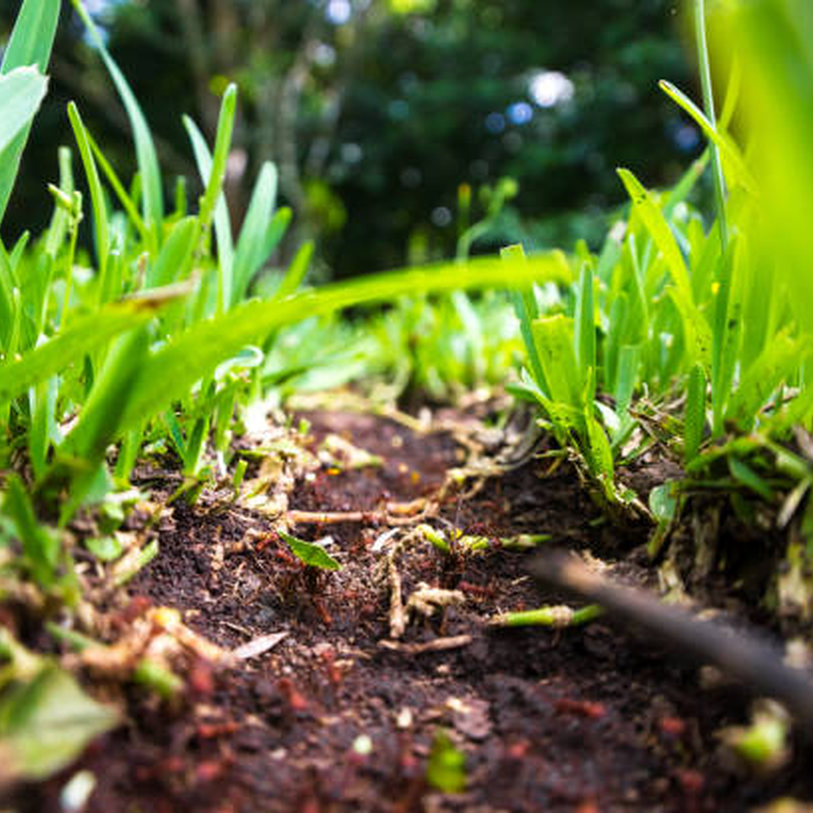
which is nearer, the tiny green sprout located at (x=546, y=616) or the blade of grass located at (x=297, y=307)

blade of grass

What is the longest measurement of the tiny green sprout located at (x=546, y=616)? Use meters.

0.021

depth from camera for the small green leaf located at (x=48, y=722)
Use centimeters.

10.4

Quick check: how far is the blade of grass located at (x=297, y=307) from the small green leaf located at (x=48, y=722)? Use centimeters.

6.4

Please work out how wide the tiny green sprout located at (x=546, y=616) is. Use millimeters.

3

